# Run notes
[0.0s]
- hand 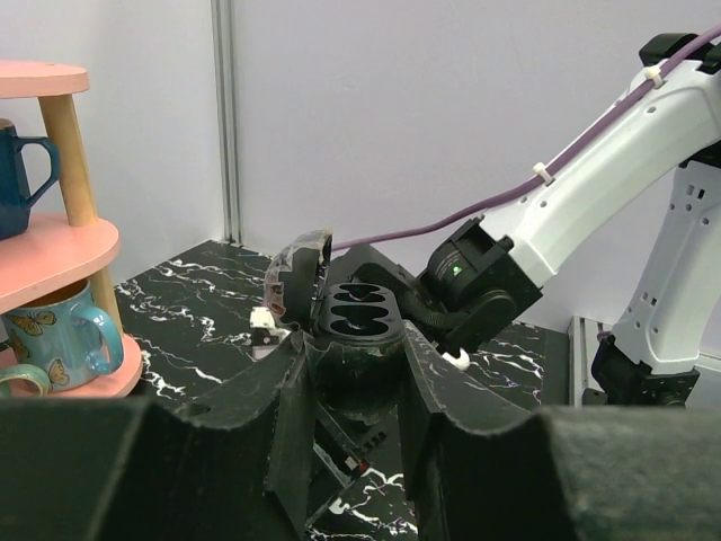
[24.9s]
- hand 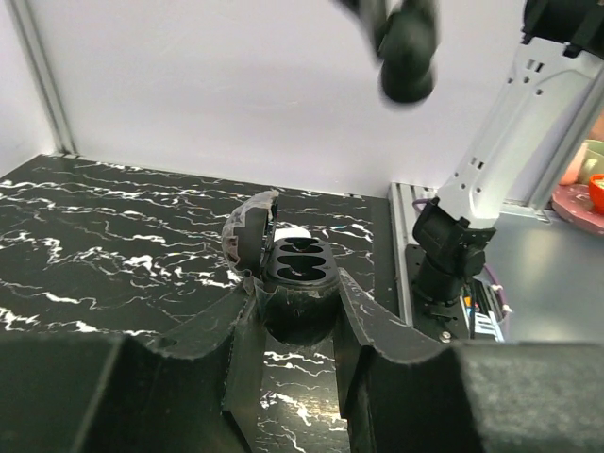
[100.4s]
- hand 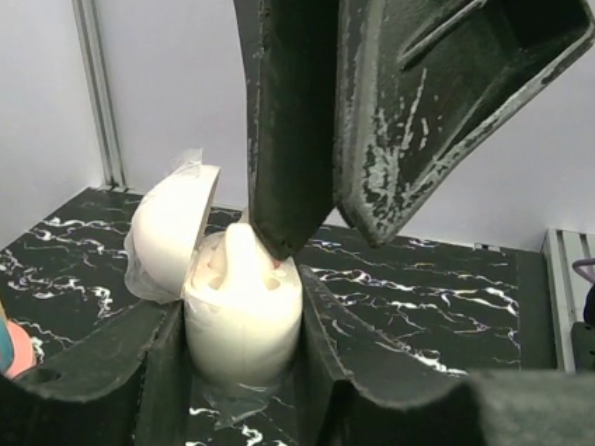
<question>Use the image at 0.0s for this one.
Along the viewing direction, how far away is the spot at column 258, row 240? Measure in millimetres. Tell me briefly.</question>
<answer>Close to 995 millimeters.</answer>
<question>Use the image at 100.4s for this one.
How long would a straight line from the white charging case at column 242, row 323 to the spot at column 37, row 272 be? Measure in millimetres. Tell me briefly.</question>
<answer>Somewhere around 722 millimeters.</answer>
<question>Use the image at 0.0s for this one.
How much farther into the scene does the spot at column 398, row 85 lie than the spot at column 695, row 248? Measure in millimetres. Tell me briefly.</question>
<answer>Close to 377 millimeters.</answer>
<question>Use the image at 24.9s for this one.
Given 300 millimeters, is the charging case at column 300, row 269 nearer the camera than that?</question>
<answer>yes</answer>
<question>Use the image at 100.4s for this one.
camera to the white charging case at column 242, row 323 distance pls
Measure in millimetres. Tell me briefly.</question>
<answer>Roughly 99 millimeters.</answer>
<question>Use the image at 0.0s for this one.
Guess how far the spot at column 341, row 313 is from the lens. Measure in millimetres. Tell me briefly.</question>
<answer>Its depth is about 134 millimeters.</answer>
